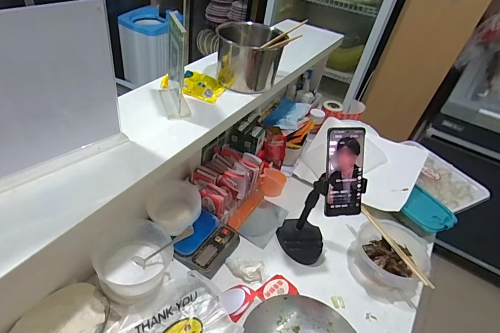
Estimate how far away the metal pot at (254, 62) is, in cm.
70.3
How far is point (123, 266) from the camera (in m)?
0.565
